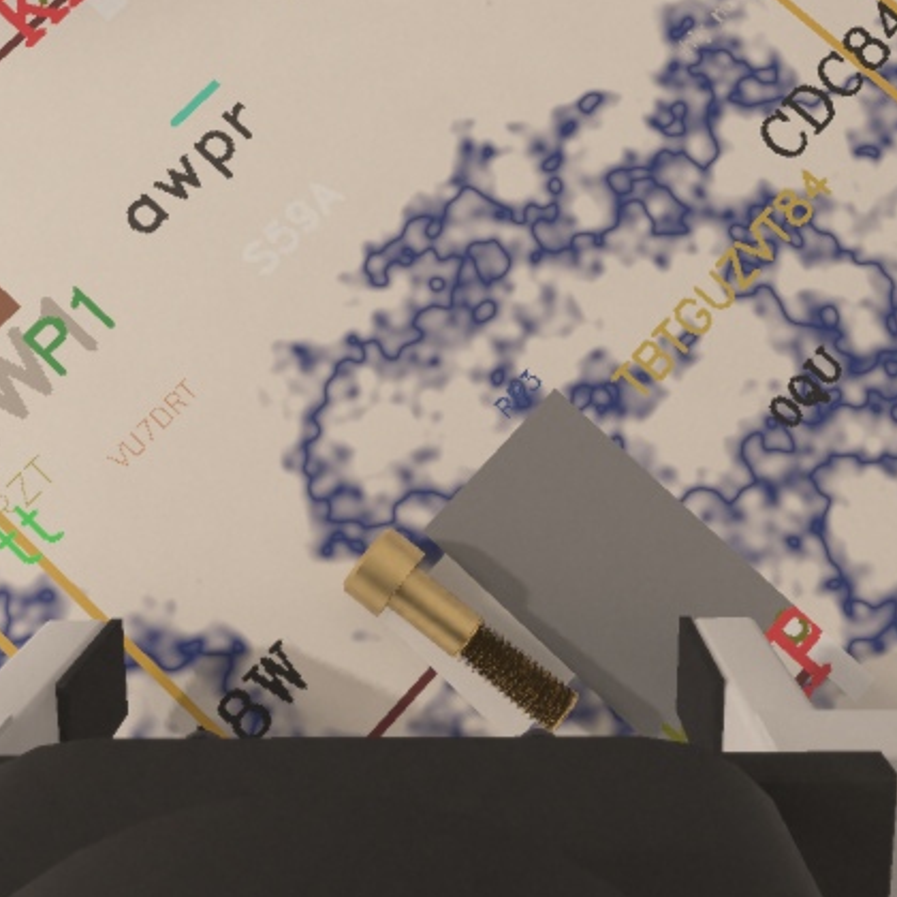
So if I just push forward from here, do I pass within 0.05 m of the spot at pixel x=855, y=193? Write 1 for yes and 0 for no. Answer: 0
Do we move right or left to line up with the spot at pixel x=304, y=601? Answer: Left.
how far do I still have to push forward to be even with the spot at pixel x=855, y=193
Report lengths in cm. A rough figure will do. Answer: Approximately 4 cm.
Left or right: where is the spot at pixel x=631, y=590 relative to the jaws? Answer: Right.
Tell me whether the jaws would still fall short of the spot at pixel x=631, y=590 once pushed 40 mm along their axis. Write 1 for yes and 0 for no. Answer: 0
